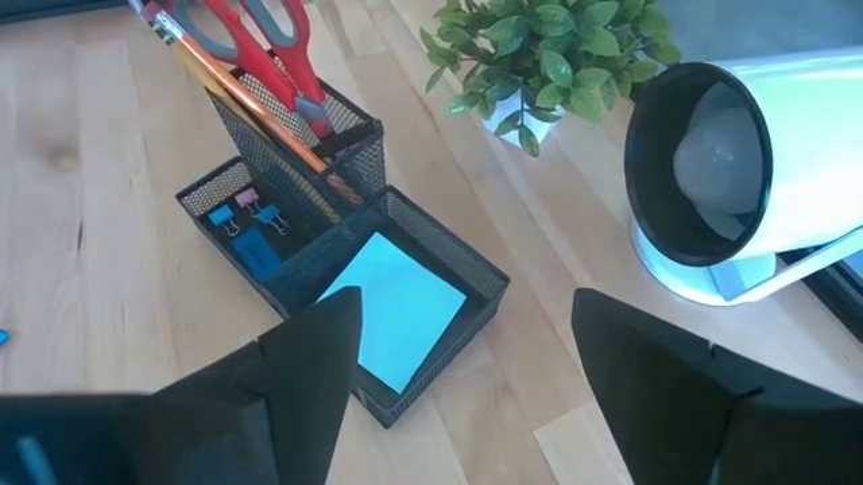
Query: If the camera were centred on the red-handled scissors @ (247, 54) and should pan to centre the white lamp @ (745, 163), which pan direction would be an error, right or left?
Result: left
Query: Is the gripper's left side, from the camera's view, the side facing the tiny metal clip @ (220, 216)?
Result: yes
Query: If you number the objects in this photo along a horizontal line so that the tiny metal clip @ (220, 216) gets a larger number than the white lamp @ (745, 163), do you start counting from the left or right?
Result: right
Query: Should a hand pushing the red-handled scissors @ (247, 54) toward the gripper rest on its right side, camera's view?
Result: no
